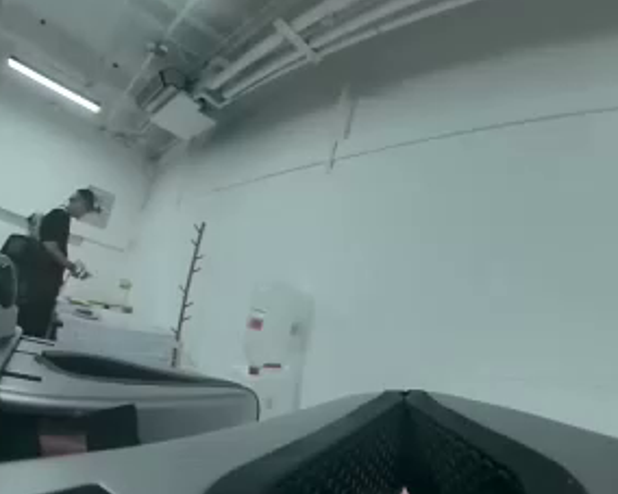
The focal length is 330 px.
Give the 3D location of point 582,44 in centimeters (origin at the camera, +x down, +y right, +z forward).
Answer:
(-98.8, 122.9, 102.8)

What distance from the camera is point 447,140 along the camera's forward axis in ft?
4.834

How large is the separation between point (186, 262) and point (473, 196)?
2.816m

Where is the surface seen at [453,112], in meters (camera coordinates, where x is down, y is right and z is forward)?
(-0.707, 0.716, 1.494)

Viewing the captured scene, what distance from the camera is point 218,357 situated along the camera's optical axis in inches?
94.75

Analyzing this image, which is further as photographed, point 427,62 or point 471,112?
point 427,62

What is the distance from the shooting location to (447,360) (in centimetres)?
118.6

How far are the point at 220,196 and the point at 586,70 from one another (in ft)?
9.749

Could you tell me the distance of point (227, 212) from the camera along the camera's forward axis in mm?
2949

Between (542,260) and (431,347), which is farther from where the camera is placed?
(431,347)

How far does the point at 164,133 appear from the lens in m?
4.685

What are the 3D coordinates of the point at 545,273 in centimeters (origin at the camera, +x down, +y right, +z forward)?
(10.9, 84.0, 98.1)

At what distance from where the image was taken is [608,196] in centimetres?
85.3

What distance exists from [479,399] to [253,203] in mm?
2117

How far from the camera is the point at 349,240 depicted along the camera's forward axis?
5.804 ft

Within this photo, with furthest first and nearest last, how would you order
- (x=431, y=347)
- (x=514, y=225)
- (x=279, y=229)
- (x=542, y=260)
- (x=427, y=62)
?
(x=279, y=229) → (x=427, y=62) → (x=431, y=347) → (x=514, y=225) → (x=542, y=260)

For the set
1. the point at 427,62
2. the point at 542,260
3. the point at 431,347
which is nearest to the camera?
the point at 542,260

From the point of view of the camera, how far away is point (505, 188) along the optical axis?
118.0 cm

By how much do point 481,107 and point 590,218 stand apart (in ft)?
2.595

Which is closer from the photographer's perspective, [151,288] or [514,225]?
[514,225]

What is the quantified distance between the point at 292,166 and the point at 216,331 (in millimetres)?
1336

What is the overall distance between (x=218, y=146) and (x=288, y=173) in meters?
1.610

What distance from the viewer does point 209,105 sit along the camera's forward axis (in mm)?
3302
